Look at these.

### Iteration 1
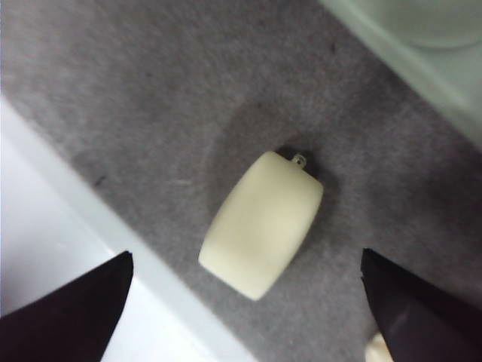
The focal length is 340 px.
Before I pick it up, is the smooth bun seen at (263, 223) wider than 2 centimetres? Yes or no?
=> Yes
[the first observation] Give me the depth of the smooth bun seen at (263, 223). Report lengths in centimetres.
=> Approximately 14.4 centimetres

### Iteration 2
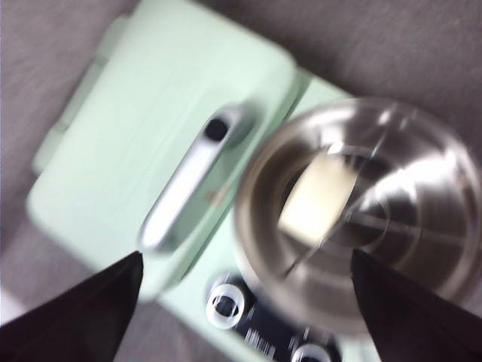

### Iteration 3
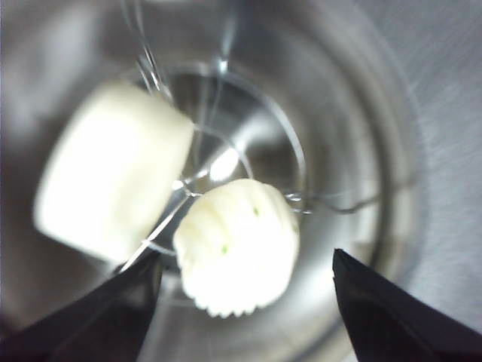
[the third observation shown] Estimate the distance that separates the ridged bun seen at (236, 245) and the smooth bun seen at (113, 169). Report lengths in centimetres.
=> Approximately 5.2 centimetres
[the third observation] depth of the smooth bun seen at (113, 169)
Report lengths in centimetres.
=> Approximately 11.3 centimetres
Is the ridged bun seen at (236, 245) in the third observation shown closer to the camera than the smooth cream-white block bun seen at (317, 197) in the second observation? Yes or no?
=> Yes
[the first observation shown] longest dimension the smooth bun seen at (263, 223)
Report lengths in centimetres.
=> Approximately 6.9 centimetres
